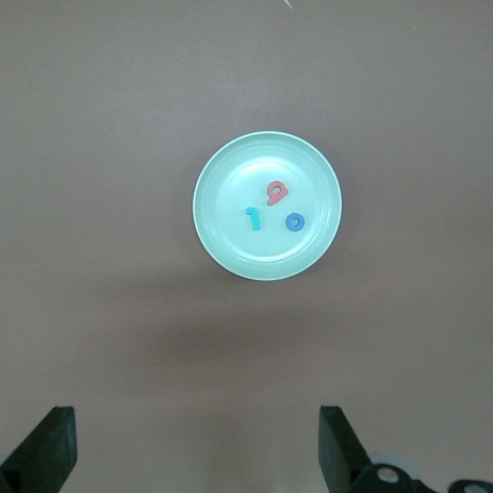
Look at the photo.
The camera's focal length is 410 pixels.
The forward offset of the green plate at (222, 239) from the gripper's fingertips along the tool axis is 410 millimetres.
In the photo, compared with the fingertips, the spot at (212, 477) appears lower.
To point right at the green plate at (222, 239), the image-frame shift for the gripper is up.
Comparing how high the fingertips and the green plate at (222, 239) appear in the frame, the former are lower.
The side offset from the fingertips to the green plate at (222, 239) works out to 6 millimetres right.
